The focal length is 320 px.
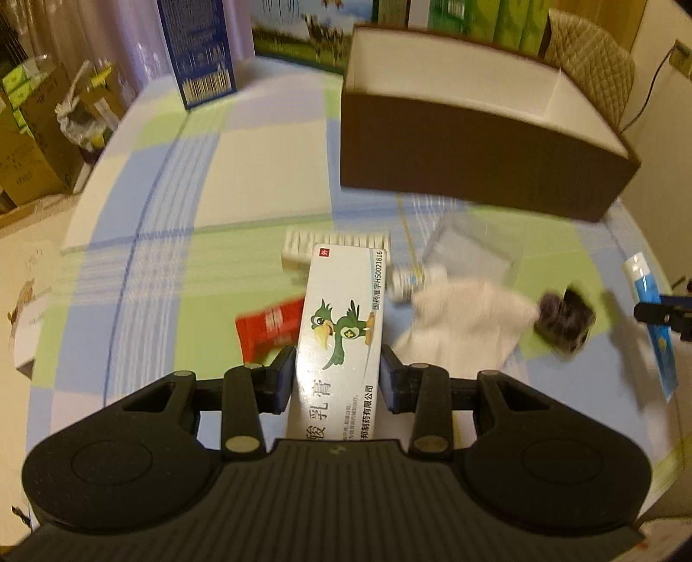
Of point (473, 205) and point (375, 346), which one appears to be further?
point (473, 205)

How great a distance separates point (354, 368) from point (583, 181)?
324 mm

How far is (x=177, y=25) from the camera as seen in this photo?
300 millimetres

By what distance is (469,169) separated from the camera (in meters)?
0.29

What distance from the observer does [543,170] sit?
268mm

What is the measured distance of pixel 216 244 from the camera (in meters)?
0.30

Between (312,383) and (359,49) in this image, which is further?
(359,49)

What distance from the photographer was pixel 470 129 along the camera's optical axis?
0.810 ft

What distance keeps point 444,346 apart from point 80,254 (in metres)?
0.39

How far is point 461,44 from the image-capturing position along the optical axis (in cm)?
35.8

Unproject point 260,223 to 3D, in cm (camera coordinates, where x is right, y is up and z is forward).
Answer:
(-7.8, 5.1, 31.1)

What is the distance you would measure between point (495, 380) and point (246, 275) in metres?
0.23

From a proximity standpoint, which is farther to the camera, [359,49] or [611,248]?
[359,49]

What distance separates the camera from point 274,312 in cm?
23.8

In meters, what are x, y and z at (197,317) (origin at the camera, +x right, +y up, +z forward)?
(-0.122, -0.037, 0.258)

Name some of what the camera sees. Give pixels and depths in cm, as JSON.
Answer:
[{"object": "white ointment carton", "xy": [342, 329], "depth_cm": 14.4}, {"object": "checked tablecloth", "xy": [173, 182], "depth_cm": 34.4}]

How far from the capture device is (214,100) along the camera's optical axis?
437 millimetres

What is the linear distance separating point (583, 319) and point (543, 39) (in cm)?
64.8
